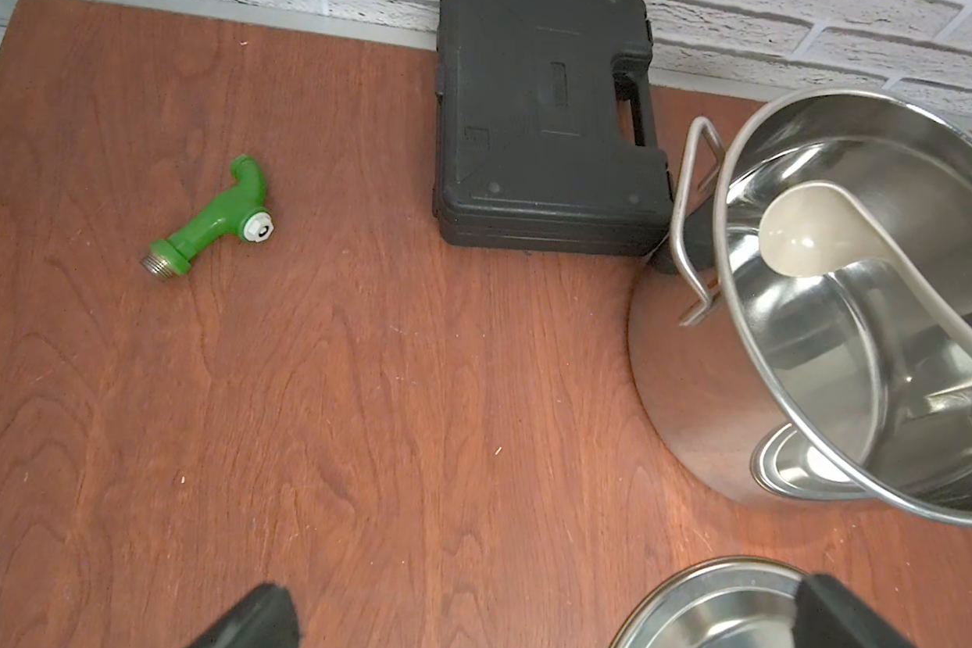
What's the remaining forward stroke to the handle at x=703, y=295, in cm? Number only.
20
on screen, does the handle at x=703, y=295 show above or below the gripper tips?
above
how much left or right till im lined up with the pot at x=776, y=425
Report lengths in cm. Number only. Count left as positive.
-12
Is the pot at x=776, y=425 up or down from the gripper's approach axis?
down
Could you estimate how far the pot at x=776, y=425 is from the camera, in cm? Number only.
29
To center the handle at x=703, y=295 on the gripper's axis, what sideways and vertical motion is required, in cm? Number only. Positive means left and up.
(-9, -4)
